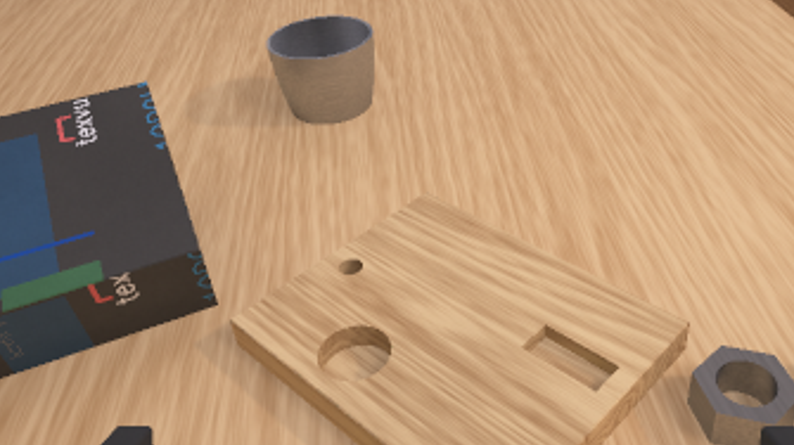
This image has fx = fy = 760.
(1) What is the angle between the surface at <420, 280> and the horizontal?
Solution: 0°
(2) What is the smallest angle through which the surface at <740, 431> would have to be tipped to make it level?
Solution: 89°
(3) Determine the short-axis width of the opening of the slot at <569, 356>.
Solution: 1.2 centimeters
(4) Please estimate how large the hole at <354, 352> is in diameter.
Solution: 2.3 centimeters
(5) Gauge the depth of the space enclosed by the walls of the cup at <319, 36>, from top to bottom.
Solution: 3.2 centimeters
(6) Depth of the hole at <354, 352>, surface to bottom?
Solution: 0.9 centimeters
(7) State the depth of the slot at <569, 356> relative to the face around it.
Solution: 0.6 centimeters
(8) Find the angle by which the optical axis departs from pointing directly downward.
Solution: 53°
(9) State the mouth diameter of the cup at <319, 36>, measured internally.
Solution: 4.9 centimeters
